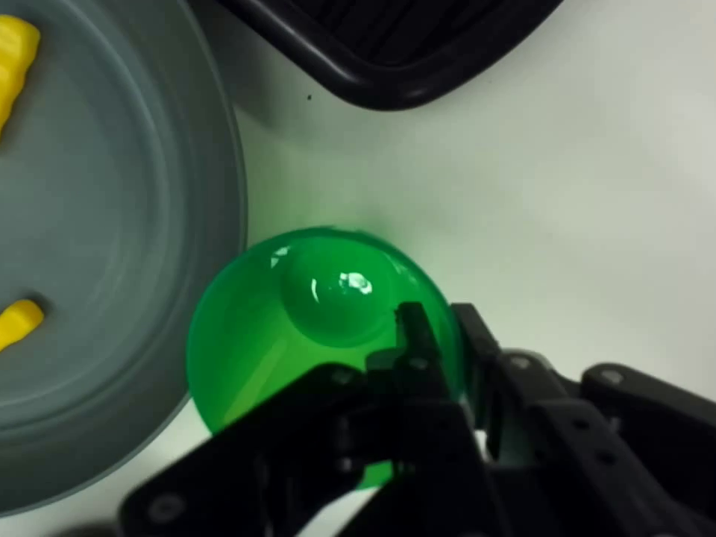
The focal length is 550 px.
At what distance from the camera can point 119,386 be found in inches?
8.64

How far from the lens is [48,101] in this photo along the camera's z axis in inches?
7.83

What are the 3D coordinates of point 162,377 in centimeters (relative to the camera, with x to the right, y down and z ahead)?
(-7.6, 4.3, 20.9)

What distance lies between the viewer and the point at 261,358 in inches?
7.54

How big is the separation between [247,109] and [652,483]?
0.177 m

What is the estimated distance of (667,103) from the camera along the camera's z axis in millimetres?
217

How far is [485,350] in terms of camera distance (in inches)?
5.47

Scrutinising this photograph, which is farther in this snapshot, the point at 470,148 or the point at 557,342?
the point at 557,342

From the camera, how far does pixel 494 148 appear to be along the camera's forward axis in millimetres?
217

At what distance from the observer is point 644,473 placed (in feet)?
0.285

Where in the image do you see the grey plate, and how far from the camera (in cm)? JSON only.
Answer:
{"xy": [78, 448], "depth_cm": 21.2}

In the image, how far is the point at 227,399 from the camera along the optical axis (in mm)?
173

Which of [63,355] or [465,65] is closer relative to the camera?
[465,65]

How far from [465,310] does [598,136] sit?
0.105 metres

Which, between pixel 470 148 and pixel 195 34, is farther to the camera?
pixel 470 148

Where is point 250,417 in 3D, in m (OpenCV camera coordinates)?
(-0.021, 0.029, 0.106)

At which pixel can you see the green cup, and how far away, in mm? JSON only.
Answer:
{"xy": [272, 327], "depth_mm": 199}

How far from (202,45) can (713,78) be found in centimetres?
19.0

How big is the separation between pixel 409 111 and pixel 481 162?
0.115ft
